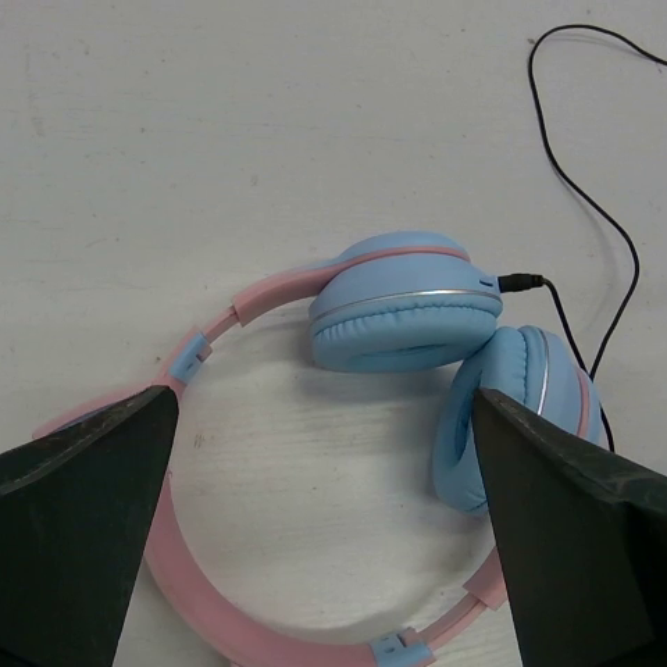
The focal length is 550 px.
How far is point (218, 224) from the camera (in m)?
0.30
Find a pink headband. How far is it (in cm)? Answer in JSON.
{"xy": [250, 645], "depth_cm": 21.8}
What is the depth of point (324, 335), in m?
0.24
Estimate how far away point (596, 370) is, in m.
0.32
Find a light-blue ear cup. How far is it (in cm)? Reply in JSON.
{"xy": [417, 311], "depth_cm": 22.4}
